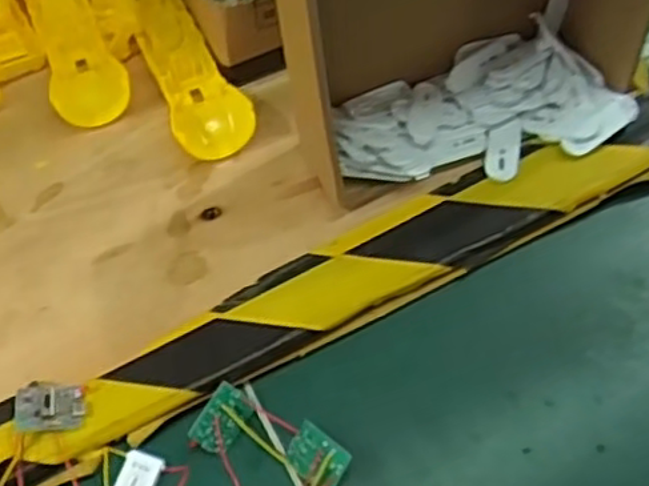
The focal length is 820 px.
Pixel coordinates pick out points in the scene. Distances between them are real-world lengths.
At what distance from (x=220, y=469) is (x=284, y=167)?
19.2cm

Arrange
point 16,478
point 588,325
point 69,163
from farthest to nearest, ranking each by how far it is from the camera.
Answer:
1. point 69,163
2. point 588,325
3. point 16,478

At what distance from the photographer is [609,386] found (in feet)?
1.523

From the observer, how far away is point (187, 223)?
0.509 metres

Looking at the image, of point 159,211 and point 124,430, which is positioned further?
point 159,211

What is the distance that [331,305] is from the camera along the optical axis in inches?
18.67

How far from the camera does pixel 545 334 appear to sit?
0.477 metres

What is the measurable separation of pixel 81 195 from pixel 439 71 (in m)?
0.242

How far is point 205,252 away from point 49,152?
0.132m

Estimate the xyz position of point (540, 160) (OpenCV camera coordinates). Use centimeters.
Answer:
(13.5, -5.1, 52.0)

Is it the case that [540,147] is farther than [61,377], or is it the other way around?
[540,147]

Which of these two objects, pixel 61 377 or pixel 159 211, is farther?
pixel 159 211

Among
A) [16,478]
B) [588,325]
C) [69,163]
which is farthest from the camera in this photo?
[69,163]

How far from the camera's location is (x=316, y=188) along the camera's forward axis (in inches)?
20.15

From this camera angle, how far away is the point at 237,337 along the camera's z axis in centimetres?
50.4

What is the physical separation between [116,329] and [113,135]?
0.136m

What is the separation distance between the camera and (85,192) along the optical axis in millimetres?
521

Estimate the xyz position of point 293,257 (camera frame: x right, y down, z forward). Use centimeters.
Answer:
(-1.8, 0.9, 49.3)

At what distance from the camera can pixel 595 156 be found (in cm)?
52.0

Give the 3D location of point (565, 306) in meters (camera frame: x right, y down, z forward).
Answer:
(0.141, 0.037, 0.484)

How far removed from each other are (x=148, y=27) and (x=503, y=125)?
0.813 feet

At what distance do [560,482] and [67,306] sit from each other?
0.298 meters

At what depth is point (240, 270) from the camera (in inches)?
19.25
